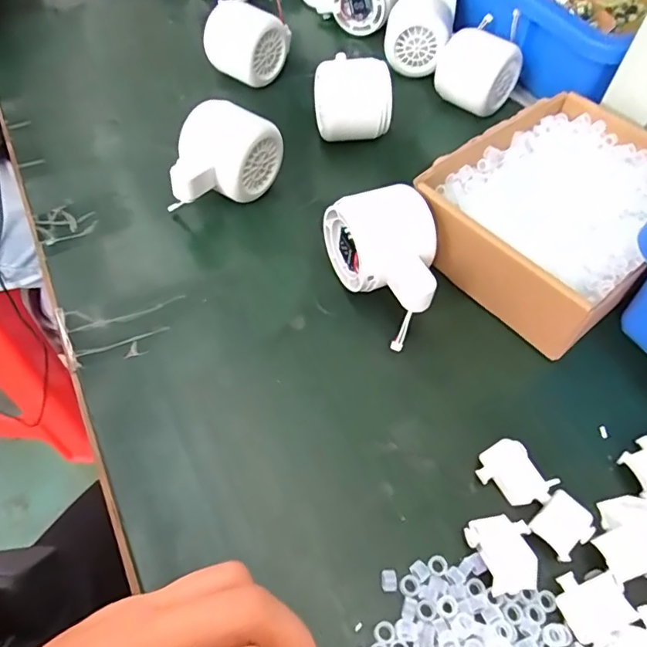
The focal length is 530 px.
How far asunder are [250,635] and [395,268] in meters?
0.206

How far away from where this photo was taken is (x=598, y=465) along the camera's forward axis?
0.280 m

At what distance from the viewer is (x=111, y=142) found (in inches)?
16.46

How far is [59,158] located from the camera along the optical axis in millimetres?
403

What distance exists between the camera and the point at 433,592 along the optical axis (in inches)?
9.36

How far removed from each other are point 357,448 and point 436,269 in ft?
0.424

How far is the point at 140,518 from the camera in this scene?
0.254 m

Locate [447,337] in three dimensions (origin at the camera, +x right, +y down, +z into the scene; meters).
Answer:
(0.078, 0.009, 0.330)

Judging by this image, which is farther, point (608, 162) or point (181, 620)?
point (608, 162)

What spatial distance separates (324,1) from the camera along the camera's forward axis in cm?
54.8

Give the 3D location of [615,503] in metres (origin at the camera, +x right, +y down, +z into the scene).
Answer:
(0.145, 0.089, 0.260)

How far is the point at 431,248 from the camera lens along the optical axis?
0.316 metres

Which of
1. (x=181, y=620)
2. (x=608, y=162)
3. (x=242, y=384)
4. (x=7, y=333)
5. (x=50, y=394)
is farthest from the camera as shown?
(x=50, y=394)

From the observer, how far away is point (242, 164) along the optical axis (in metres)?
0.349

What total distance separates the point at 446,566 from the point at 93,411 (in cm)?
19.7

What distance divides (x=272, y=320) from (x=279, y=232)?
80 mm

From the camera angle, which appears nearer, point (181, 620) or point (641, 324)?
point (181, 620)

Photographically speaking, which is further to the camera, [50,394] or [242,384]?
[50,394]

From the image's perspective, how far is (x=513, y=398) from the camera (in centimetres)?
30.4

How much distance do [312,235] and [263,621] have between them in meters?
0.254

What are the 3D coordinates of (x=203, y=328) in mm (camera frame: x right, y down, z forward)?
(-73, 3, 321)

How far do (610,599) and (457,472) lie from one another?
3.29 inches

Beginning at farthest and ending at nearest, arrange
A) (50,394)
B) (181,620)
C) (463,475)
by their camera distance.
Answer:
(50,394) → (463,475) → (181,620)
